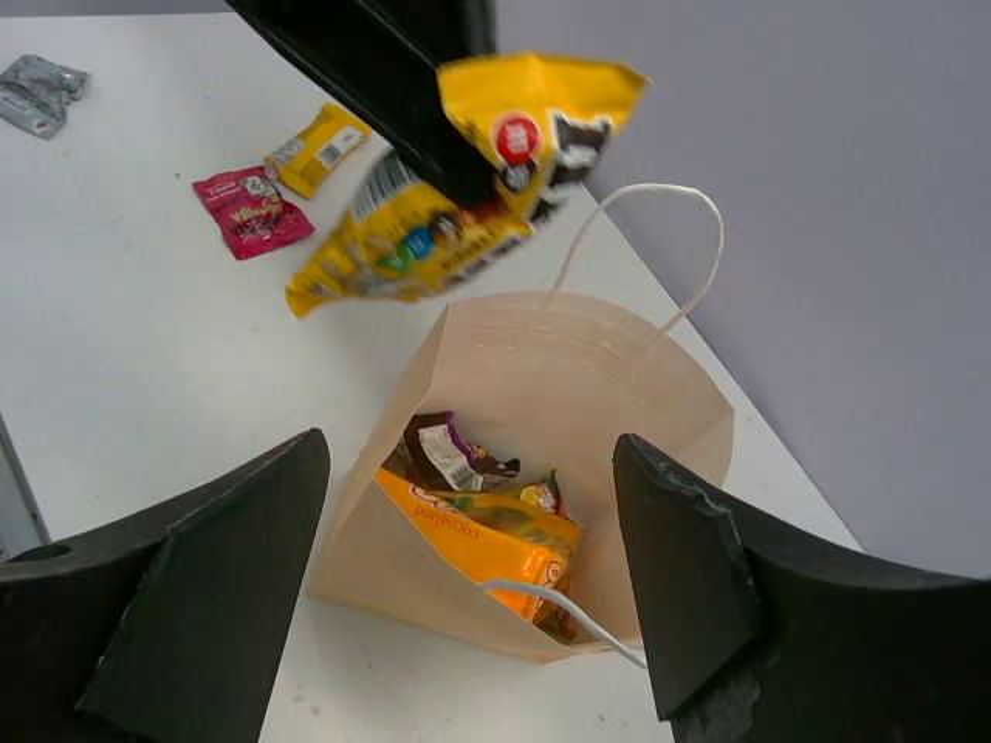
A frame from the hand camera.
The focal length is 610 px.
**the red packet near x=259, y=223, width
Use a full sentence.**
A grasp on the red packet near x=259, y=223 requires a jaw opening of about 70 mm.

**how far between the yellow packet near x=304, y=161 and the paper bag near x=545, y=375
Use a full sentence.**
A string stretched from the yellow packet near x=304, y=161 to the paper bag near x=545, y=375 would measure 422 mm.

